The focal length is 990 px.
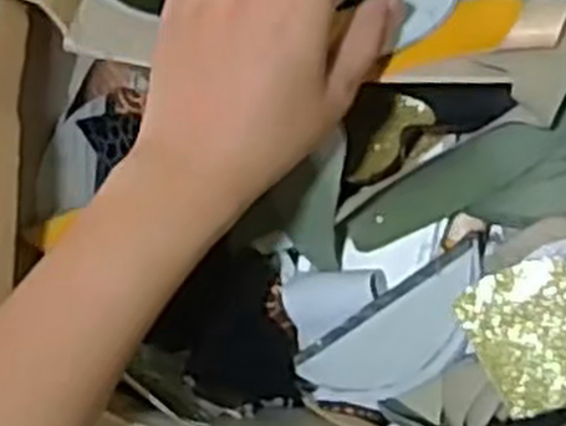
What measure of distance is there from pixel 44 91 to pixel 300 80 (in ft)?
0.502

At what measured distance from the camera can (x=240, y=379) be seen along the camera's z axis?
1.507ft

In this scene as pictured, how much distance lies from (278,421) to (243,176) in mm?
134

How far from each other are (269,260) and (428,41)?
0.457 ft

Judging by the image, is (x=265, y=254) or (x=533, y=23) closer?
(x=533, y=23)

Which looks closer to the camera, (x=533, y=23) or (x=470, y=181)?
(x=533, y=23)

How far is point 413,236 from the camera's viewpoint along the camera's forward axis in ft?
1.566

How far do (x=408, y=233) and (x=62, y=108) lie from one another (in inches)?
6.93

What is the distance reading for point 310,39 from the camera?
36.3cm

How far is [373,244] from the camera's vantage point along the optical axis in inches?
19.11

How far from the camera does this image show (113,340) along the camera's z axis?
34.4 cm

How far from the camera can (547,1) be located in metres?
0.411

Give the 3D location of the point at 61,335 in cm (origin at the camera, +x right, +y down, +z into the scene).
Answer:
(-7.3, 4.0, 33.4)

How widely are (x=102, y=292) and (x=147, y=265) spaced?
0.060ft

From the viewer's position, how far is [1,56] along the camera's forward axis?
42.5 cm

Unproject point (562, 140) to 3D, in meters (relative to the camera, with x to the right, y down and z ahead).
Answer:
(0.126, -0.033, 0.441)

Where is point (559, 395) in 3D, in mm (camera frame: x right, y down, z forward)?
(119, 78, 427)

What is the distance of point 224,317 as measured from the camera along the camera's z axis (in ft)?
1.563

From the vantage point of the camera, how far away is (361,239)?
0.487 meters

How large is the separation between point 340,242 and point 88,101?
14.2 centimetres
